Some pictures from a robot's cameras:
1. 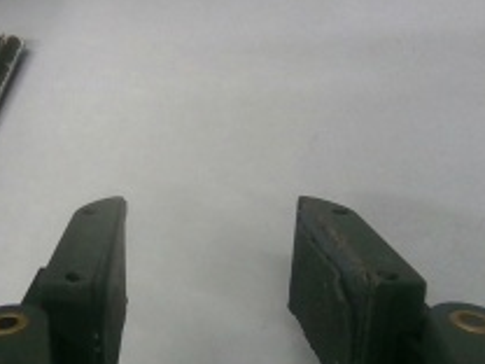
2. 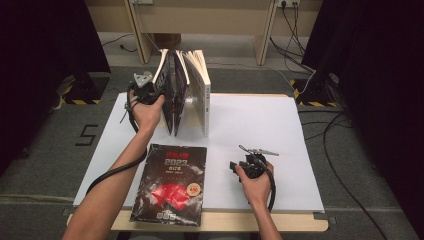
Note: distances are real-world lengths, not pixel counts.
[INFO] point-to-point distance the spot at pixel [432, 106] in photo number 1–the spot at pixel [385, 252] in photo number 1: 6.5 cm.
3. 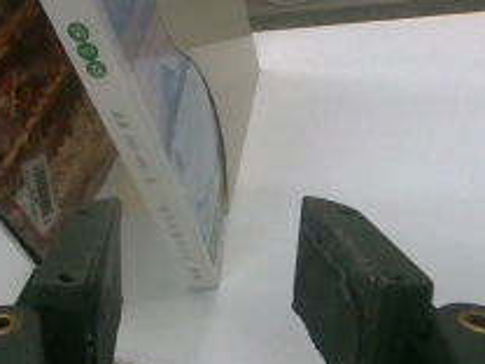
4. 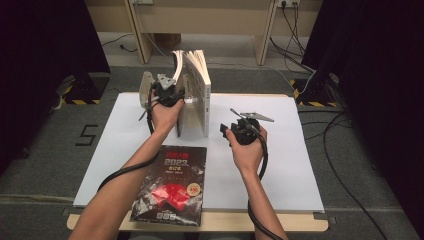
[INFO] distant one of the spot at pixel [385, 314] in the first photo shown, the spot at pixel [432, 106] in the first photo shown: The spot at pixel [432, 106] in the first photo shown.
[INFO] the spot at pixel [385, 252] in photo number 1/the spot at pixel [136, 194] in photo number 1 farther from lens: The spot at pixel [136, 194] in photo number 1.
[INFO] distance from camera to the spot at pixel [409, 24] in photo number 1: 14.6 cm.
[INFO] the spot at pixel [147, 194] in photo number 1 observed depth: 14.3 cm.
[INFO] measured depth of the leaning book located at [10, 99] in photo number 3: 24.6 cm.
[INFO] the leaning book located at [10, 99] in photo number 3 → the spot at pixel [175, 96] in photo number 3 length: 9.2 cm.
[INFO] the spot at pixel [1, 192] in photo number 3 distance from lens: 24.6 cm.
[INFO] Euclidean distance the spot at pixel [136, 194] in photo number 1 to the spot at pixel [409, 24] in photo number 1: 8.8 cm.
